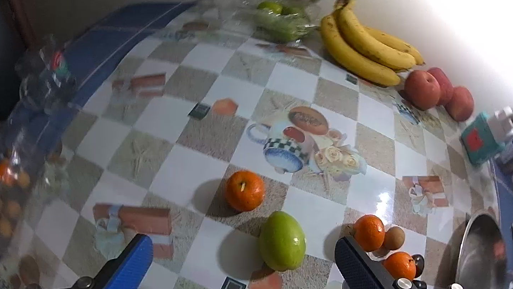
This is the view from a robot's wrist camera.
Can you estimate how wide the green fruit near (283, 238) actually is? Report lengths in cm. 3.8 centimeters
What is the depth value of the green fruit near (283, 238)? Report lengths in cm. 16.5 centimeters
